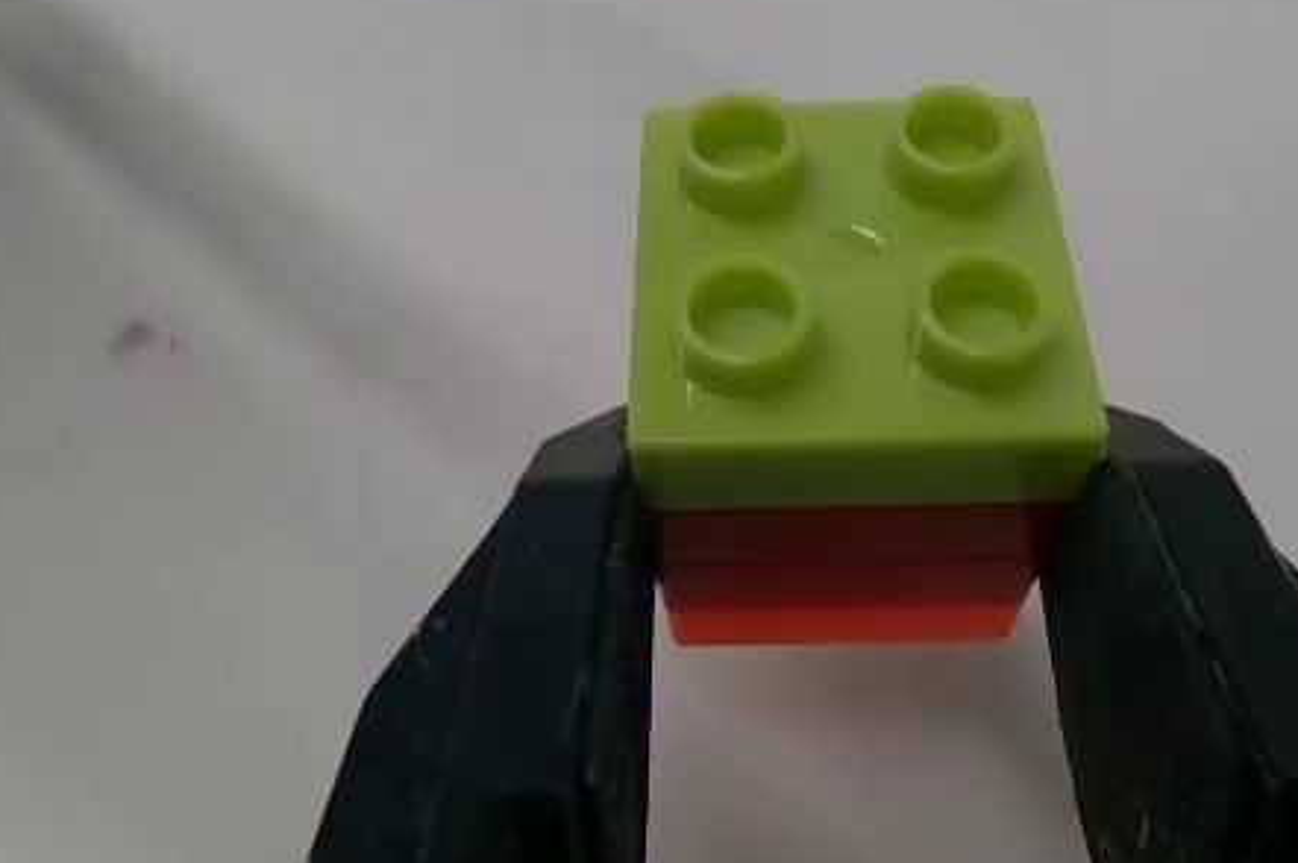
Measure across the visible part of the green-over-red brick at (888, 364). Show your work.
Real size ≈ 3.2 cm
Opposite edges: (632, 376), (1093, 356)
Size in pixels = √((1093 − 632)² + (376 − 356)²) = 461 px
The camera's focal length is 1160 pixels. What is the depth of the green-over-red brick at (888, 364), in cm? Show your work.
Depth = focal length × real size ÷ size in pixels = 1160 × 3.2 ÷ 461 = 8.1 cm
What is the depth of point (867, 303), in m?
0.084
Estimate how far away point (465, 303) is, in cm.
17.1
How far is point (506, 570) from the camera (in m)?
0.069
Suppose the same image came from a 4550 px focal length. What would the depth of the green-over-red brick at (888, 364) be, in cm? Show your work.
Depth = focal length × real size ÷ size in pixels = 4550 × 3.2 ÷ 461 = 31.6 cm
